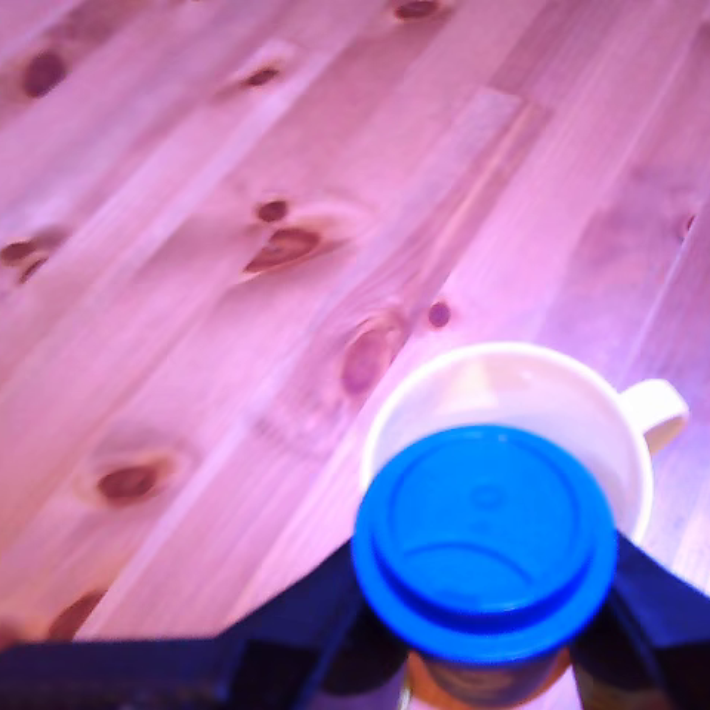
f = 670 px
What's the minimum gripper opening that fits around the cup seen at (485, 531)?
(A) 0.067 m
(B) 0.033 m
(B)

